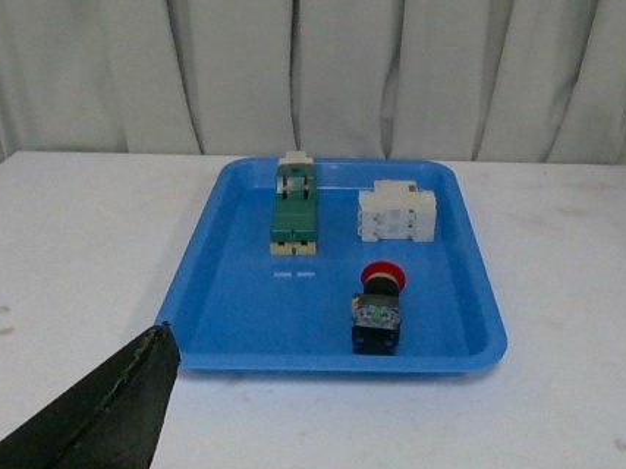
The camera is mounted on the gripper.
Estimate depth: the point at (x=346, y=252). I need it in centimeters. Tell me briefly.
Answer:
From the lens, the point at (x=346, y=252) is about 57.3 cm away.
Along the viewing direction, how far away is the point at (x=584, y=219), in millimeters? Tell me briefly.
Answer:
The depth of the point at (x=584, y=219) is 620 mm.
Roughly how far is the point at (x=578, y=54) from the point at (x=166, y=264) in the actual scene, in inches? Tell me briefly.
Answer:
The Euclidean distance from the point at (x=578, y=54) to the point at (x=166, y=264) measures 19.8 in.
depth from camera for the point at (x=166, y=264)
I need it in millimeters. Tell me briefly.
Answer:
The depth of the point at (x=166, y=264) is 565 mm.
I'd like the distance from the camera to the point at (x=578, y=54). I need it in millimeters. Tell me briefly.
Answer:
The z-distance from the camera to the point at (x=578, y=54) is 640 mm.
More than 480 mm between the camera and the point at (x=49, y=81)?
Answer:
Yes
